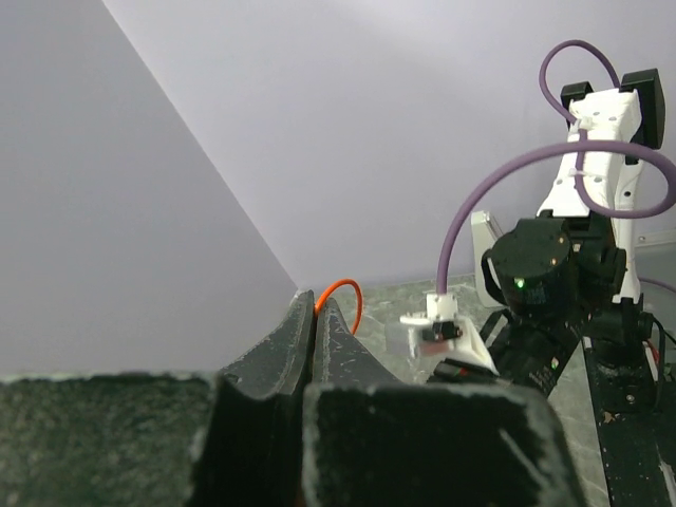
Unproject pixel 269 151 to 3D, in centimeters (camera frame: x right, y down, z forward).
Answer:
(-15.0, -23.6, 93.2)

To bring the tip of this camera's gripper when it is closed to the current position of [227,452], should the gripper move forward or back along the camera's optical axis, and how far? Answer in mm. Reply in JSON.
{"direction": "back", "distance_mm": 108}

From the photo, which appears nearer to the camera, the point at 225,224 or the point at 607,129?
the point at 607,129

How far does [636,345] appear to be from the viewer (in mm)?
588

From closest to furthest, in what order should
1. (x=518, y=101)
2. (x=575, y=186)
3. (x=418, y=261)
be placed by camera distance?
(x=575, y=186) → (x=518, y=101) → (x=418, y=261)

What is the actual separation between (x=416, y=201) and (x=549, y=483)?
907 millimetres

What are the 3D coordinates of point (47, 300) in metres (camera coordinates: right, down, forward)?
(-0.453, 0.069, 0.640)

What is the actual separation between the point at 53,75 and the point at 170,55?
226 mm

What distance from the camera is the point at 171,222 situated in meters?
0.867

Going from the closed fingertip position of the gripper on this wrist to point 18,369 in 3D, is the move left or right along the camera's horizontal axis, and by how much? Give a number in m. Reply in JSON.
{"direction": "left", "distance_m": 0.457}

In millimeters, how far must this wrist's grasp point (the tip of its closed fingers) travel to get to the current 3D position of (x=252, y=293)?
926

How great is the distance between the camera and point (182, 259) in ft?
2.872

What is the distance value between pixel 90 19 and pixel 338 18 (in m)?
0.472

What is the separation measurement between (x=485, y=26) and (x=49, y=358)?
0.864m

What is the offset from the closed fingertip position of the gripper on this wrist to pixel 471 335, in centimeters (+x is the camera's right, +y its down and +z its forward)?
(10.7, 4.2, 16.1)

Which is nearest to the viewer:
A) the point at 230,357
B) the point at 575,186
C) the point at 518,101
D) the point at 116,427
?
the point at 116,427

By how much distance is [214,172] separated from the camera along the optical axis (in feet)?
3.272

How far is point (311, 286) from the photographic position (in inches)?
47.15

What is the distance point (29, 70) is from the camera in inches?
26.06

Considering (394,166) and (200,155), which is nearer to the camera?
(394,166)

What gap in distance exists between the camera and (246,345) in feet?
3.290

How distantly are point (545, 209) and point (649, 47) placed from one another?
0.430m

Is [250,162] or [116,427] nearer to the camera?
[116,427]

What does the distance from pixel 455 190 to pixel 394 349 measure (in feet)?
2.025

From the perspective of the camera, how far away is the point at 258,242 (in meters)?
1.100

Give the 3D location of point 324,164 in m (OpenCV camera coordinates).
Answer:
(-0.026, -0.203, 0.916)

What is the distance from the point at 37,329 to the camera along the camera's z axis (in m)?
0.623
